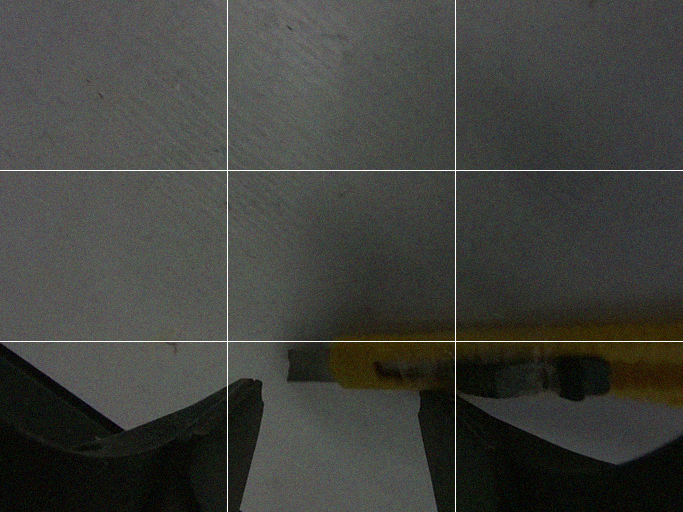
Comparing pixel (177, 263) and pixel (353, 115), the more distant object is pixel (177, 263).
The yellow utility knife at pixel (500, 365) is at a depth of 10.5 centimeters.
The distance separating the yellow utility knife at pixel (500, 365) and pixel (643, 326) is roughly 3.6 centimeters.
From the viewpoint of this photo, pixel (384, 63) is 9.1 centimeters away.
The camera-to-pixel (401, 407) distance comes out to 15.5 centimeters.
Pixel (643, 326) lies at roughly 10.2 centimeters from the camera.
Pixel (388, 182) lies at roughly 10.6 centimeters from the camera.
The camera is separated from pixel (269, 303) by 14.5 centimeters.
